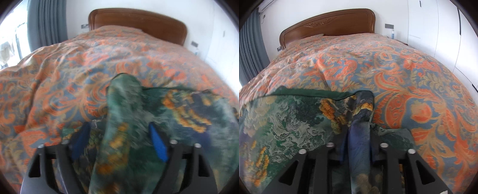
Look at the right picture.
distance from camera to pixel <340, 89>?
19.3 cm
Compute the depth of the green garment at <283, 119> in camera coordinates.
12.4 cm
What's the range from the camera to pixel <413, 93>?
16.0 cm
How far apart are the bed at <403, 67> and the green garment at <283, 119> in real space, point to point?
30.7 cm
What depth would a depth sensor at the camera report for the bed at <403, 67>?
22.1 cm
